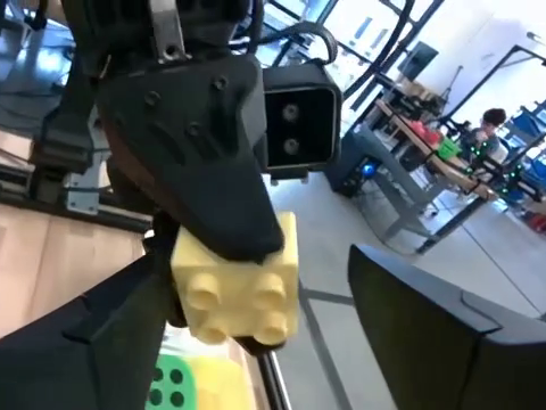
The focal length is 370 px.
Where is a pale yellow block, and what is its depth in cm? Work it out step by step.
Location: (239, 296)
Endpoints: (174, 279), (297, 279)
Span in the image = 297 - 174 = 123 px
True span ≈ 3.1 cm
Distance from the camera = focal length × true span / span in the image = 370 × 3.1 / 123 = 9.3 cm
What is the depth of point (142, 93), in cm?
11.7
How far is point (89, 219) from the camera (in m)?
0.64
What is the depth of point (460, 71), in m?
4.25
